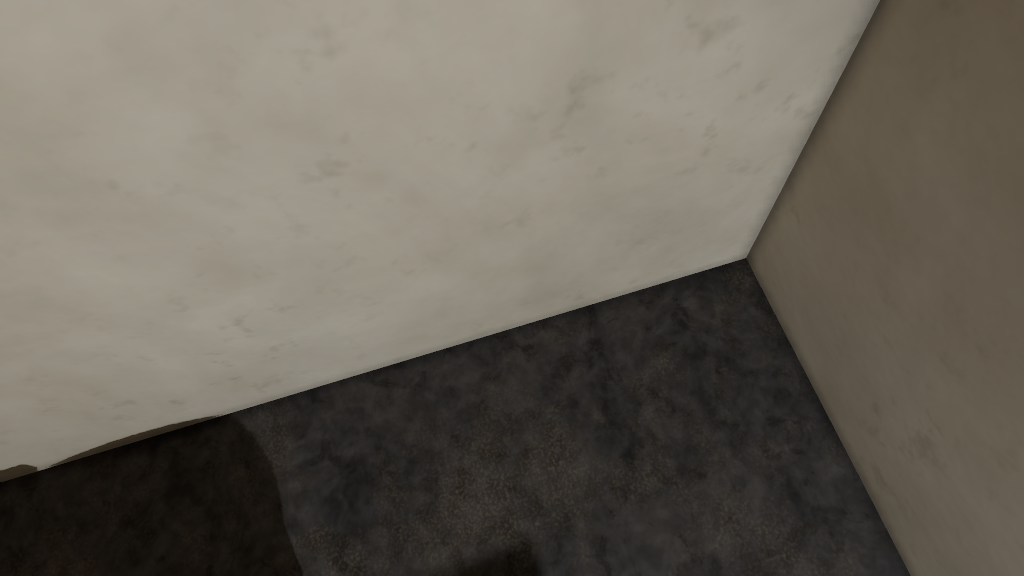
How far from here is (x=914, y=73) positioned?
0.90 m

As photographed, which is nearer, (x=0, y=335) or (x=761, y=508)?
(x=0, y=335)

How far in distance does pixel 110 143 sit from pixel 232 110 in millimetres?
154

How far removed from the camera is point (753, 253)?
5.289 feet

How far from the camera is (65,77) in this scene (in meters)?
0.67

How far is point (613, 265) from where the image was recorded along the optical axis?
58.17 inches

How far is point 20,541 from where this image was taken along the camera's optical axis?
153.1cm

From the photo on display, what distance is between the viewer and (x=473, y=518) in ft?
4.76

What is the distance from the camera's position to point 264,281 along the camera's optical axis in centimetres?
112.7

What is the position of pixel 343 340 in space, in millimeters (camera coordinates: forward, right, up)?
(1429, -388, -121)

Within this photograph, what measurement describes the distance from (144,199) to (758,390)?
4.403ft

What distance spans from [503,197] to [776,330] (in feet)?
2.87

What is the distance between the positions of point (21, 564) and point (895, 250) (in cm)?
203.7

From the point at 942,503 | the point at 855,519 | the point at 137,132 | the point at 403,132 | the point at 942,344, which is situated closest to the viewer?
the point at 137,132

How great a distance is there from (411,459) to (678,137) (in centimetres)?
97.4

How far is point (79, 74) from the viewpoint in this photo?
67.6 centimetres

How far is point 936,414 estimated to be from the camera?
1.08 meters

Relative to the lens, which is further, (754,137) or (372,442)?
(372,442)

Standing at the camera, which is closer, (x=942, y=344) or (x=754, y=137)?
(x=942, y=344)

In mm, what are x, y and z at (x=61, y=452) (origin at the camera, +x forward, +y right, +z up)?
(1542, -1120, -409)

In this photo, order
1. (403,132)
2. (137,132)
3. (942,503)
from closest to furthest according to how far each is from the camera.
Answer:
(137,132) < (403,132) < (942,503)

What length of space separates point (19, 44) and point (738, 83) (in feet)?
3.11

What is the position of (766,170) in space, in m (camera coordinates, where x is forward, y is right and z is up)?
(1.280, 0.525, 0.243)
